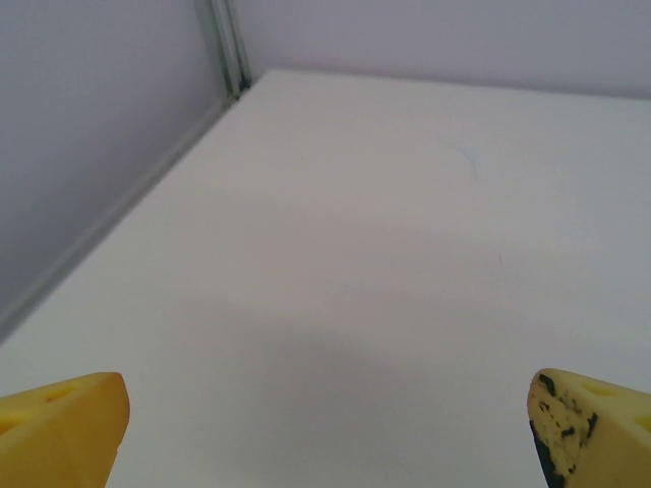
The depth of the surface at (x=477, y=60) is forty-one centimetres.
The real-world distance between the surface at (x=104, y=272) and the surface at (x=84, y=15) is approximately twenty-two centimetres.
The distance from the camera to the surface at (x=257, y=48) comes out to fifty centimetres.
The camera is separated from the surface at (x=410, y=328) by twenty-three centimetres.
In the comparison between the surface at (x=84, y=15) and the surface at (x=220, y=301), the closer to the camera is the surface at (x=220, y=301).
